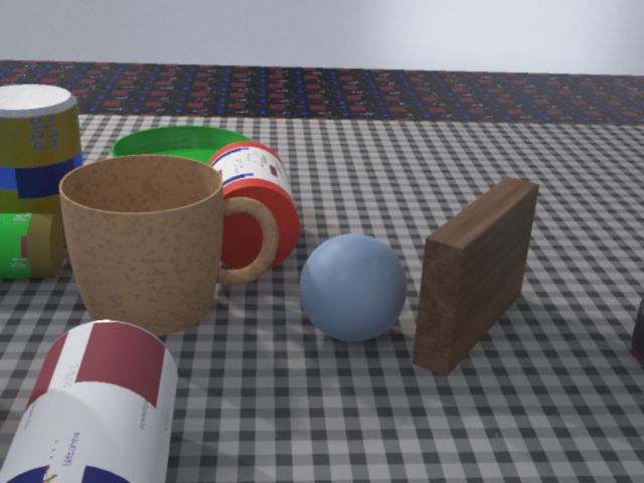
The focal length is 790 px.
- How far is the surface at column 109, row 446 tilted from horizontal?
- Approximately 25 degrees.
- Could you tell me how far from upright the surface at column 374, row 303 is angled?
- Approximately 13 degrees.
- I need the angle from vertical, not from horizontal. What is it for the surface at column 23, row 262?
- Approximately 4 degrees.
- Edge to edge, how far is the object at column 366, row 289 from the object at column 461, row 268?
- Approximately 1.5 cm.
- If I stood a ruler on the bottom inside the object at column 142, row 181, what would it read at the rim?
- Approximately 8.1 cm.
